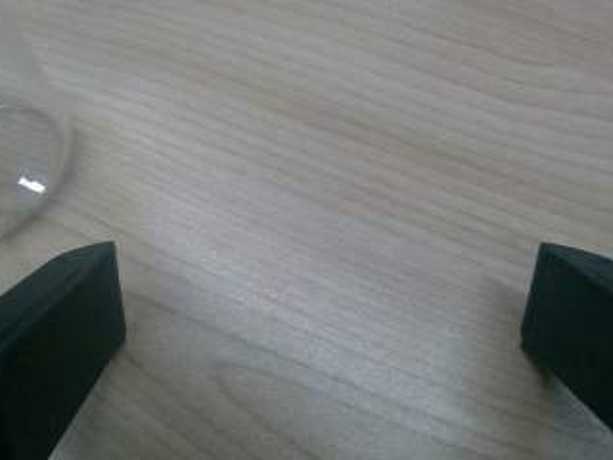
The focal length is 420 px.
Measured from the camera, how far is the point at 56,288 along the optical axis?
0.064m

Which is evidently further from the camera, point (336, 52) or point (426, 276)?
point (336, 52)

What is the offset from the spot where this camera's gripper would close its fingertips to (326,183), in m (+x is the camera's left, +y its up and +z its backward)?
(-0.003, 0.021, 0.000)

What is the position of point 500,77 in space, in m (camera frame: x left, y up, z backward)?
(-0.060, 0.047, -0.132)

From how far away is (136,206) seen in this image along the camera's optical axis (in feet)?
0.356

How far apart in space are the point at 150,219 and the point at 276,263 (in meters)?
0.036

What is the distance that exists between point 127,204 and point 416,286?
0.254 ft

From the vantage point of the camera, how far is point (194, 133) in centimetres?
11.9

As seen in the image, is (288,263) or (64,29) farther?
(64,29)

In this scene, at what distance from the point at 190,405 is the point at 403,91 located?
0.105 m

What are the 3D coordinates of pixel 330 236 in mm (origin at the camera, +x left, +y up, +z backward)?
(-6, -2, -106)

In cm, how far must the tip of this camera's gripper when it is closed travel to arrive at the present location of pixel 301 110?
4.6

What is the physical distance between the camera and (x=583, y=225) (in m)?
0.110

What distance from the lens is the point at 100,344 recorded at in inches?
2.94

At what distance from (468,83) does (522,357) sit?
0.268 ft

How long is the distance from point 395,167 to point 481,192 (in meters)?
0.023

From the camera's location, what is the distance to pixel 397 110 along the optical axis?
125 millimetres

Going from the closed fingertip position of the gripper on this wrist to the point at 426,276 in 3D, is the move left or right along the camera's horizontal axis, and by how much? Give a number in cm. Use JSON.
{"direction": "right", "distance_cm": 2.6}

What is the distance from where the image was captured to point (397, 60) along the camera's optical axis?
0.134 meters

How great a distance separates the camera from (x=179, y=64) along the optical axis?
5.15 inches

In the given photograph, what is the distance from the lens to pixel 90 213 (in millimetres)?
107

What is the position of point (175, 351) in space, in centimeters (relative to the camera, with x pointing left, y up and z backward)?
(3.0, -2.8, -9.3)

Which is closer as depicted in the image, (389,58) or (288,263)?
(288,263)

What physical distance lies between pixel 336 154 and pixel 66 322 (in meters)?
0.080

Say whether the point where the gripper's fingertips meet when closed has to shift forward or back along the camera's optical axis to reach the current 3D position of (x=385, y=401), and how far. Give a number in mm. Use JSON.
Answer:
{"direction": "back", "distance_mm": 23}
